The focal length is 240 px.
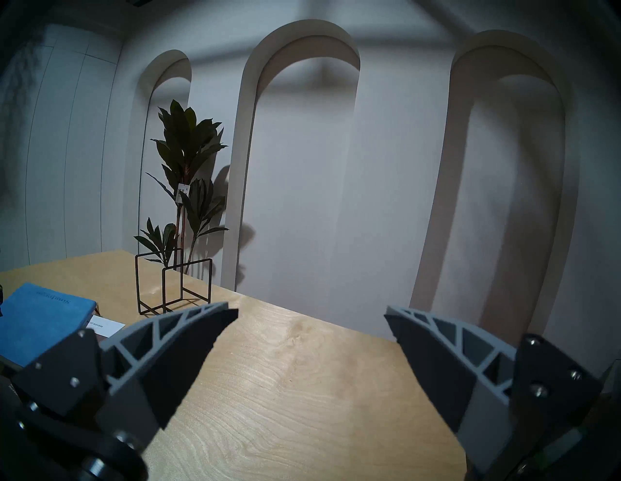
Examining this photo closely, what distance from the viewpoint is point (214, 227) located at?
1.59m

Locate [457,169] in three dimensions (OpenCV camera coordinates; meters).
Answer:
(0.873, -0.418, 1.286)

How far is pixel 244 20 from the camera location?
56.09 inches

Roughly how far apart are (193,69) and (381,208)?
176.0 centimetres

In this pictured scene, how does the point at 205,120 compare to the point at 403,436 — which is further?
the point at 205,120

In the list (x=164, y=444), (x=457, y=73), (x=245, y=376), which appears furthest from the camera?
(x=457, y=73)

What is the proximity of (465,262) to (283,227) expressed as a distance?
1.20 m

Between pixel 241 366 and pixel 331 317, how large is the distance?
113.9 centimetres

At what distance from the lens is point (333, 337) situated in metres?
0.53

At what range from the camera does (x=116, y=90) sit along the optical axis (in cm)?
195.7

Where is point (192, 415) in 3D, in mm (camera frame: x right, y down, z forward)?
(-157, 239, 286)

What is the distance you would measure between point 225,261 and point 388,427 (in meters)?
1.62

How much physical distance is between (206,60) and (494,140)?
6.670ft

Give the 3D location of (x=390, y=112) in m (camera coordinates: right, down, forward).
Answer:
(0.448, -0.696, 1.206)

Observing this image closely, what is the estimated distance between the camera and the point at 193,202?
5.074 ft

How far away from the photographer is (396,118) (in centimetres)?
119.9

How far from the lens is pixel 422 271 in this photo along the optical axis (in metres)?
1.42

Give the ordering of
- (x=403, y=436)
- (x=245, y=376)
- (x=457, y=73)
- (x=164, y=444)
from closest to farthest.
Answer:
(x=164, y=444)
(x=403, y=436)
(x=245, y=376)
(x=457, y=73)

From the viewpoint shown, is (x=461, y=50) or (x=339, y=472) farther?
(x=461, y=50)

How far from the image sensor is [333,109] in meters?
1.49

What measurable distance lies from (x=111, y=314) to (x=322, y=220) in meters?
1.29

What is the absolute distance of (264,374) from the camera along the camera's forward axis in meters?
0.39

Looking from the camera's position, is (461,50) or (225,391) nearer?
(225,391)
